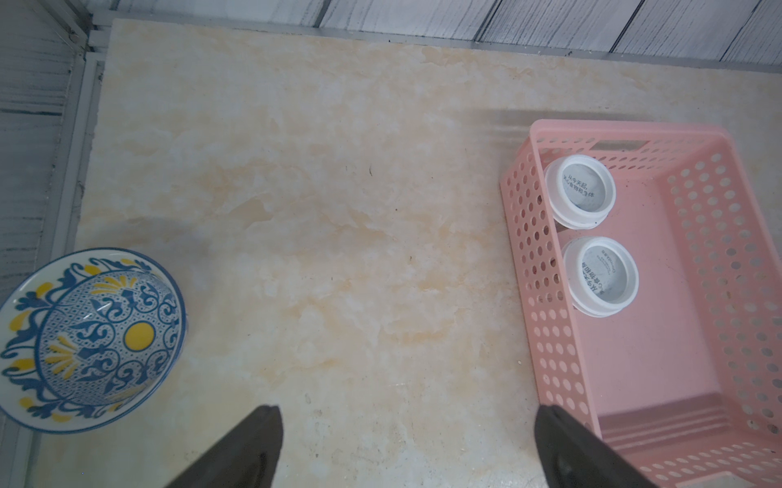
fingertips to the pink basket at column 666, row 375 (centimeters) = 38
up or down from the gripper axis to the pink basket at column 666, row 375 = down
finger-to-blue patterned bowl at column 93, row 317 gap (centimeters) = 29
